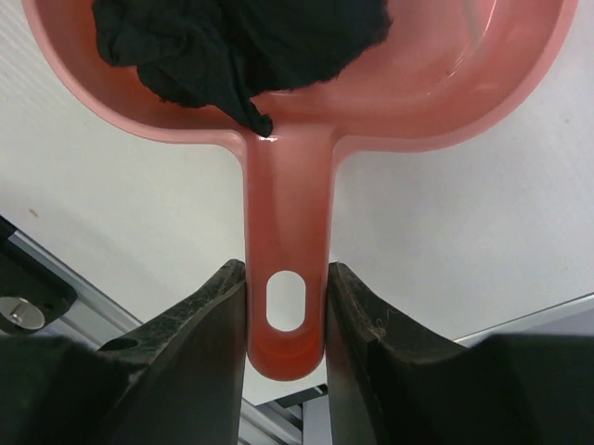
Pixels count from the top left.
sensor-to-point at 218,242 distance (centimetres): 20.2
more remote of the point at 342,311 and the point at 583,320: point at 583,320
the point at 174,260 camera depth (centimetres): 21.3
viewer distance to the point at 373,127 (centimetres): 12.0
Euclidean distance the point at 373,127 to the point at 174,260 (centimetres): 13.7
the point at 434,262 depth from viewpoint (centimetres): 19.2
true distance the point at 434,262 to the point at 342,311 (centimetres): 10.7
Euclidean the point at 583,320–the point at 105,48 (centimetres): 23.9
